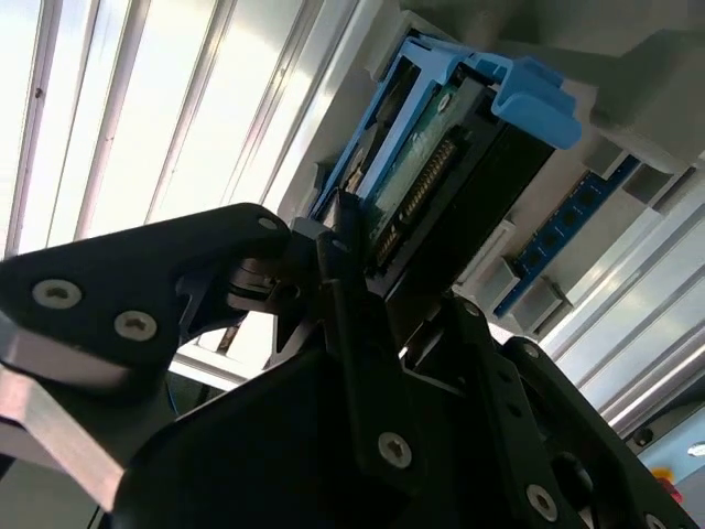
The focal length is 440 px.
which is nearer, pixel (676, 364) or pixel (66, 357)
Pixel (66, 357).
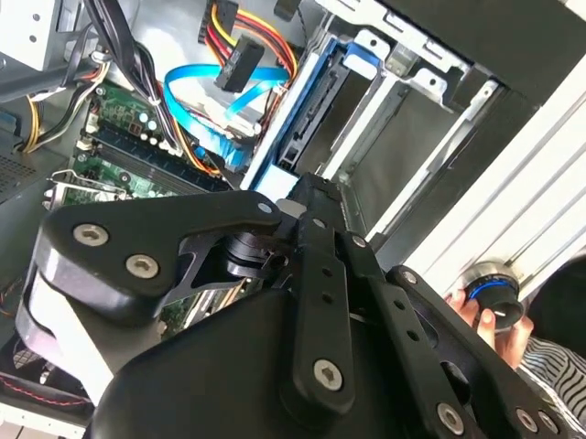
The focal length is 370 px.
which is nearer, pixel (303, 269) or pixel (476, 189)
Pixel (303, 269).
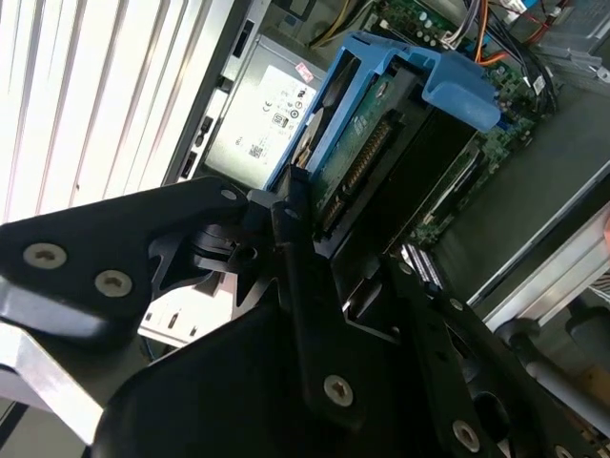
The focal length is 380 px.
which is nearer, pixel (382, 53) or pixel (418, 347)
Pixel (418, 347).
